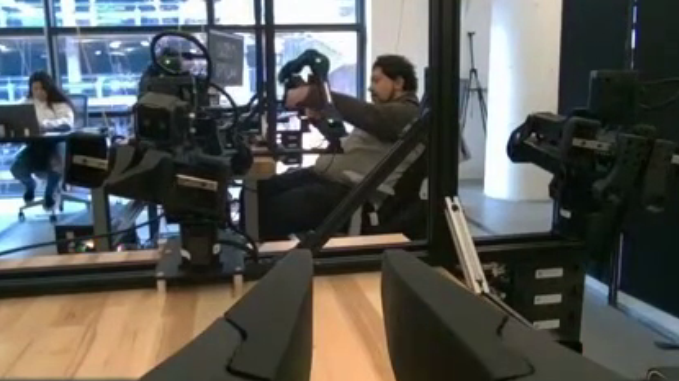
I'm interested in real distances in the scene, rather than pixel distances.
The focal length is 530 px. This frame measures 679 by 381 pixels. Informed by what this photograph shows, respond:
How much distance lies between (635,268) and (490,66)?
209.7cm

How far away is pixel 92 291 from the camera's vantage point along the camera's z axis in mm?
715

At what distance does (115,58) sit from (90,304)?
3792 mm

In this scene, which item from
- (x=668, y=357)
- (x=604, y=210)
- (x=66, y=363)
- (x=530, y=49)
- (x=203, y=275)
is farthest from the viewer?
(x=530, y=49)

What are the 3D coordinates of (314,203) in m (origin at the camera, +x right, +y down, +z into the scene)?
(-0.116, 0.059, 2.406)

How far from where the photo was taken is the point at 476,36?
436.0cm

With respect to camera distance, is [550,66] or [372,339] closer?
[372,339]

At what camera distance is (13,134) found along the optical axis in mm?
3587

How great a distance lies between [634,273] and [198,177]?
2.800 metres

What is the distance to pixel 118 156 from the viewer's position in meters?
0.549

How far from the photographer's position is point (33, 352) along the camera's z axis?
0.549 metres

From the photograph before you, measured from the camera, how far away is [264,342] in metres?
0.067

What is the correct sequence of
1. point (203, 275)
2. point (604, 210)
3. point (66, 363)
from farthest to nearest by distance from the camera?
point (604, 210), point (203, 275), point (66, 363)

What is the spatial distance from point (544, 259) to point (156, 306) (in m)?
0.586

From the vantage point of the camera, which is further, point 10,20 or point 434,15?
point 10,20

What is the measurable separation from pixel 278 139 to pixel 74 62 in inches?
94.00

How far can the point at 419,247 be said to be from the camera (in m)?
0.849

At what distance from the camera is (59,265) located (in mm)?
776

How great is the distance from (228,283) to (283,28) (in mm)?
3779

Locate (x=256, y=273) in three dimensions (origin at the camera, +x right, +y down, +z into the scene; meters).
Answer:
(-0.122, 0.120, 0.760)

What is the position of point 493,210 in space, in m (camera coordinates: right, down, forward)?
(1.214, 0.156, 4.321)

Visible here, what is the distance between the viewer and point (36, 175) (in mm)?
3757

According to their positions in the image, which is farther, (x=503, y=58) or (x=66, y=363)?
(x=503, y=58)
